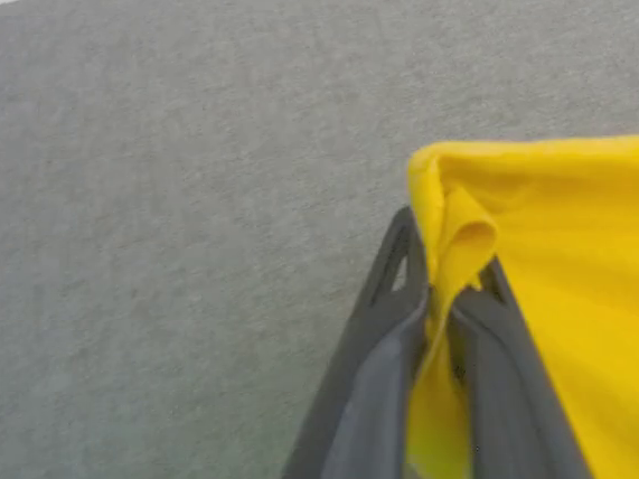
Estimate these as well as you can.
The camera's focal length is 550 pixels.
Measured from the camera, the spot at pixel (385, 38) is 18.0 cm away.
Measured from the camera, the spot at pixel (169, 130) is 17.3 cm away.
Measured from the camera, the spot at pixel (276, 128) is 16.9 cm away.
